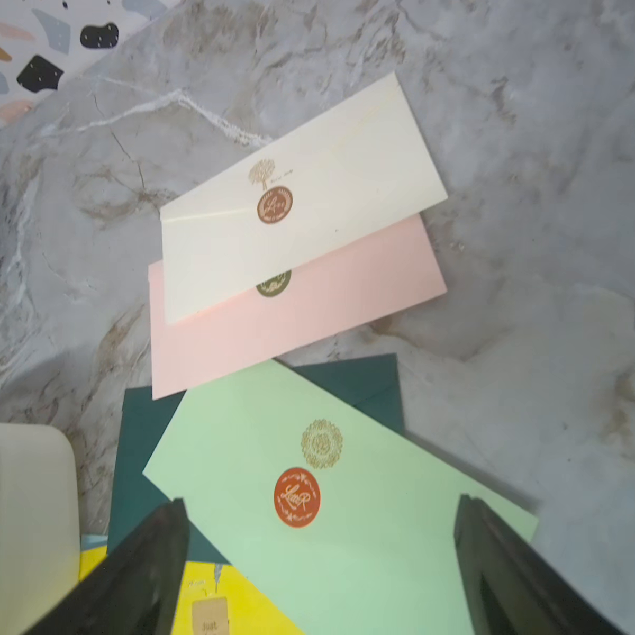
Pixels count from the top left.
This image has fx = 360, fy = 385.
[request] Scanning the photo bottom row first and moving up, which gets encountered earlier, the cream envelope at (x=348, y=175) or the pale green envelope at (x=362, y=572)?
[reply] the pale green envelope
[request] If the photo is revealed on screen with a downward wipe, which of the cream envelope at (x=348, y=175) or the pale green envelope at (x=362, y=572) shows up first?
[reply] the cream envelope
